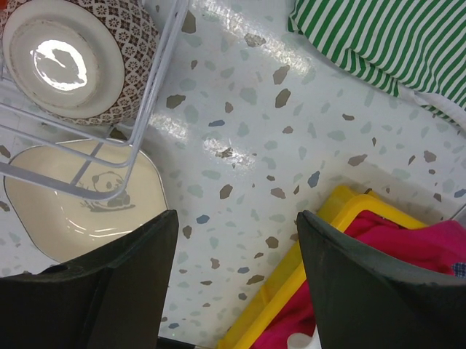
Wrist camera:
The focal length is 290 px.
Question: For this frame, decide whether the end effector is aligned with the patterned bowl at x=78, y=54 to within 0.05 m. (Y/N)
Answer: N.

Question: How far off is the pale round plate at x=63, y=58 from the hand's fingertips?
Answer: 0.145 m.

Question: How far does the patterned bowl at x=78, y=54 lie from the point of view of this shot?
Answer: 0.176 m.

